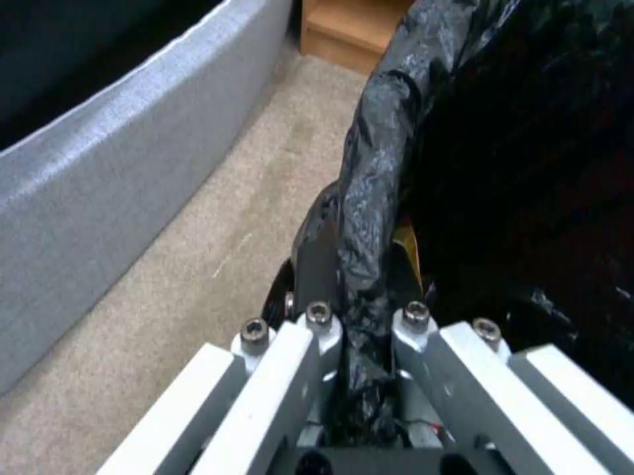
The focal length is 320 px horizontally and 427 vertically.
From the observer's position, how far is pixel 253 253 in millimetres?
503

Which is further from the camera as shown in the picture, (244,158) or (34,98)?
(244,158)

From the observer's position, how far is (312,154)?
0.628 metres

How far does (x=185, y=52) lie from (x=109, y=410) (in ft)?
1.149

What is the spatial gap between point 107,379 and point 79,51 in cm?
28.2

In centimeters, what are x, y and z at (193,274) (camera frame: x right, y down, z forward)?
(-18.1, 4.1, 47.5)

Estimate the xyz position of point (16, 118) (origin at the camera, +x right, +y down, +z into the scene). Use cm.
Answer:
(-28.4, -8.4, 30.2)

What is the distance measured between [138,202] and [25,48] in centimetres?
17.1

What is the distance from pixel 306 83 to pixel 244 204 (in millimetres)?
309

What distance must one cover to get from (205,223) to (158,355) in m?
0.171

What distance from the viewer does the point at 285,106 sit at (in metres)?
0.690

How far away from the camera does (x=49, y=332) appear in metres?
0.384

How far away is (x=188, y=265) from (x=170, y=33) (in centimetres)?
24.0

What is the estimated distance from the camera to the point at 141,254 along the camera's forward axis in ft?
1.557

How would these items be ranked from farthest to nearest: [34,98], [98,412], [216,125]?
1. [216,125]
2. [98,412]
3. [34,98]

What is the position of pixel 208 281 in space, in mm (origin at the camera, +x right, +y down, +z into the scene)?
(-158, 49, 471)

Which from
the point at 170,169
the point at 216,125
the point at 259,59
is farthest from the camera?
the point at 259,59

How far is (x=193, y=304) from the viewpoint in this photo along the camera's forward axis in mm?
451

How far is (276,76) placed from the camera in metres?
0.738

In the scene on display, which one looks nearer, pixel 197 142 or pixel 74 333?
pixel 74 333

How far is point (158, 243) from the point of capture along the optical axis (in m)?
0.492

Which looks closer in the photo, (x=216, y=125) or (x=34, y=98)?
(x=34, y=98)

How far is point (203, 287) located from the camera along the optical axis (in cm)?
46.5
